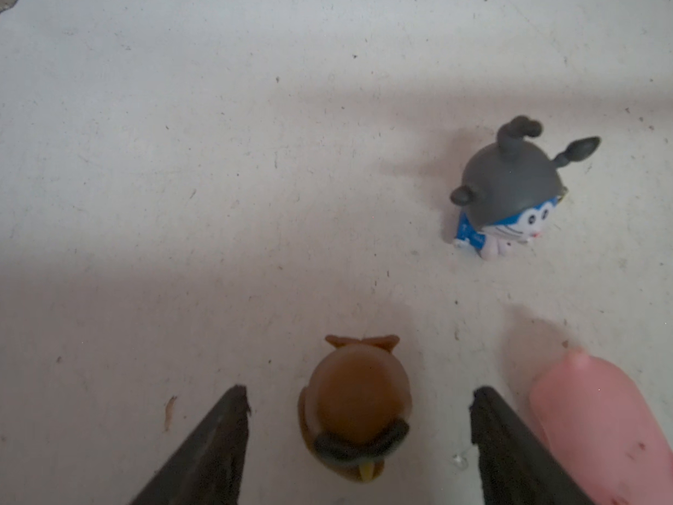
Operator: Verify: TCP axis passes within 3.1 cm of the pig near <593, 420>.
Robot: no
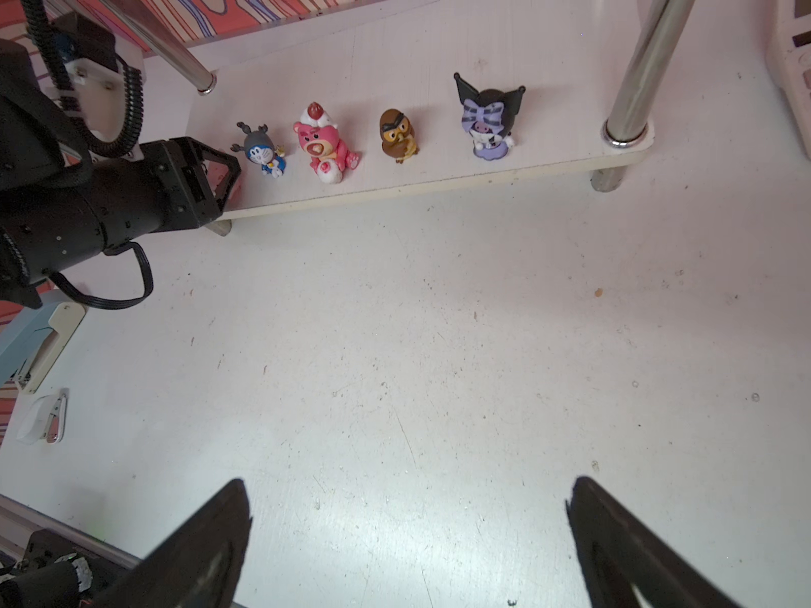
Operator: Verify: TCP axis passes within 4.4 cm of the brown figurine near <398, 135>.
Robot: no
